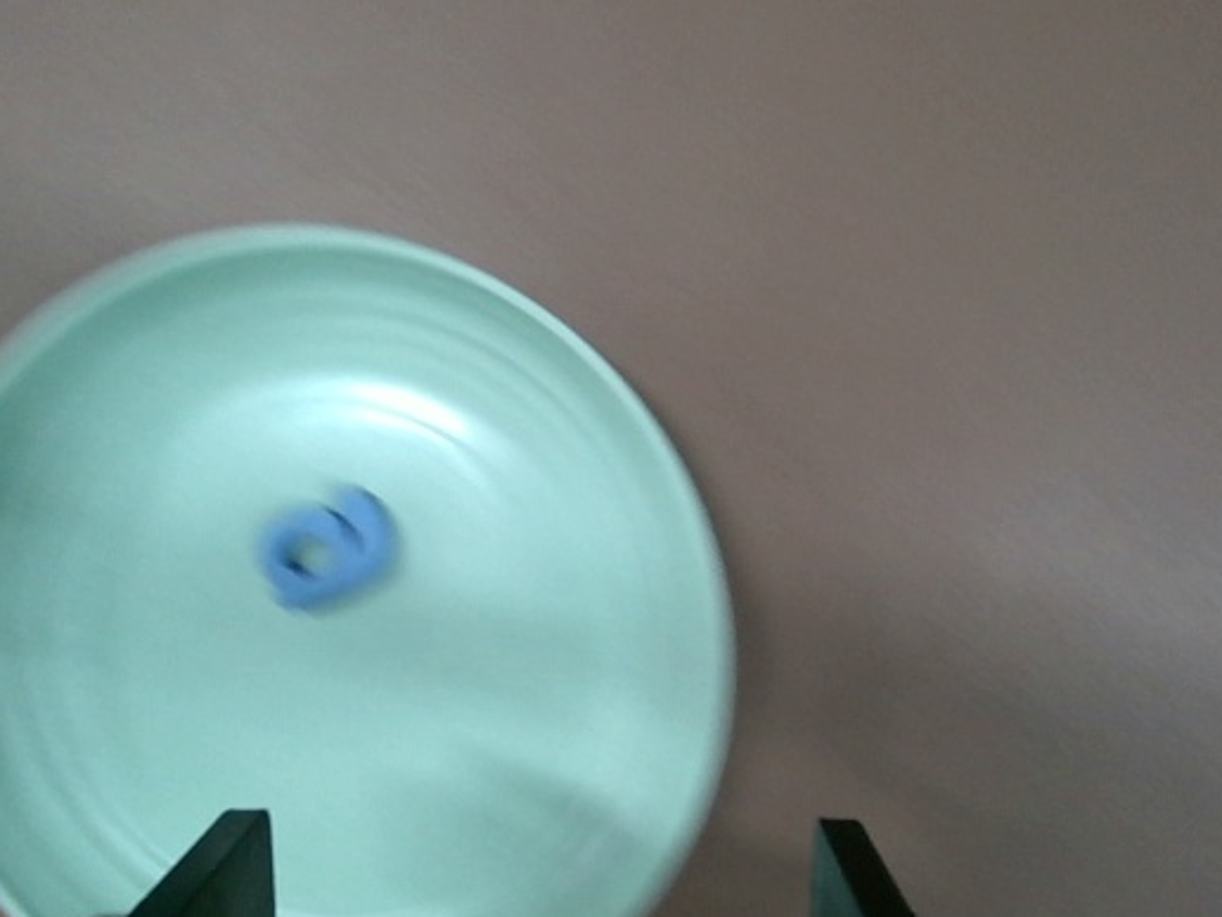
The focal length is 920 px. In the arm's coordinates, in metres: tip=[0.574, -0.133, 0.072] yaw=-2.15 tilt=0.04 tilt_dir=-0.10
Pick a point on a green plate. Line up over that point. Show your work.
Green plate: at (481, 740)
Going straight down, the gripper lands at: (567, 740)
Error right in the picture ≈ -0.022 m
Error up in the picture ≈ 0.000 m
Picture right, in the arm's axes = (cos(yaw), sin(yaw)) = (cos(-2.15), sin(-2.15)) = (-0.547, -0.837)
Picture up, in the arm's axes = (-sin(yaw), cos(yaw)) = (0.837, -0.547)
Move = error right × picture right + error up × picture up = -0.022 × (-0.547, -0.837) + 0.000 × (0.837, -0.547) = (0.012, 0.018) m
Goal = tip + move = (0.574, -0.133) + (0.012, 0.018) = (0.586, -0.115) m
Distance to move = √(0.012² + 0.018²) = 0.022 m
Lined up already (within 0.02 m)? 0.022 ≥ 0.02, so no
